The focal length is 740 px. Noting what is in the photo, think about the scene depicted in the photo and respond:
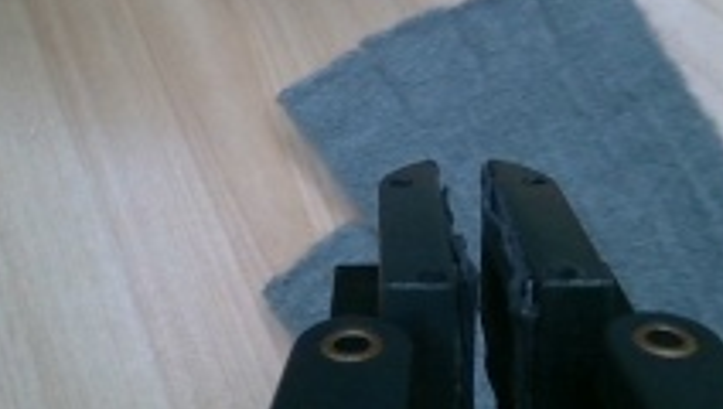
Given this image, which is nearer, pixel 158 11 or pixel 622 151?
pixel 622 151

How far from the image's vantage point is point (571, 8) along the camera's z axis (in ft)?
0.604

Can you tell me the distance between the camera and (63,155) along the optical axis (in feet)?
0.653

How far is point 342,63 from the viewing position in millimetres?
193

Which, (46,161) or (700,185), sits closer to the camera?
(700,185)

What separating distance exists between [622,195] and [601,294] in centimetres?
10.3

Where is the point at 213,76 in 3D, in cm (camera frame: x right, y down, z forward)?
(-4.0, -3.5, 20.0)

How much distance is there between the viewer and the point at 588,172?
0.559 ft

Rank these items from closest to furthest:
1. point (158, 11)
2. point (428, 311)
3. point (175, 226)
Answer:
point (428, 311) → point (175, 226) → point (158, 11)

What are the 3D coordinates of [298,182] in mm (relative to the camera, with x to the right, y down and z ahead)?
(-15, -6, 186)

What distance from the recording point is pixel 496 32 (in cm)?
18.4

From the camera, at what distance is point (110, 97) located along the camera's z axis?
0.666ft

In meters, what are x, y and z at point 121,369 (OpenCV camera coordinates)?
(-0.056, 0.038, 0.177)

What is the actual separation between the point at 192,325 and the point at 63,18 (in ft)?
0.332

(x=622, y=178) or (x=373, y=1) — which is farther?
(x=373, y=1)

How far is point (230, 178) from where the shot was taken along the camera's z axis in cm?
18.9

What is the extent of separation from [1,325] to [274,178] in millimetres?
75

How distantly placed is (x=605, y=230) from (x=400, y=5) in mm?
82

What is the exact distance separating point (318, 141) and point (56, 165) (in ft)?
0.231

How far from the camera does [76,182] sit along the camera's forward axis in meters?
0.196

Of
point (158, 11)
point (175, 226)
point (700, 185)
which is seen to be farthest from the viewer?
point (158, 11)

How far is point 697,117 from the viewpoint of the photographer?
172 millimetres

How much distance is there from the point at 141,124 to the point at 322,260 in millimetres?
64
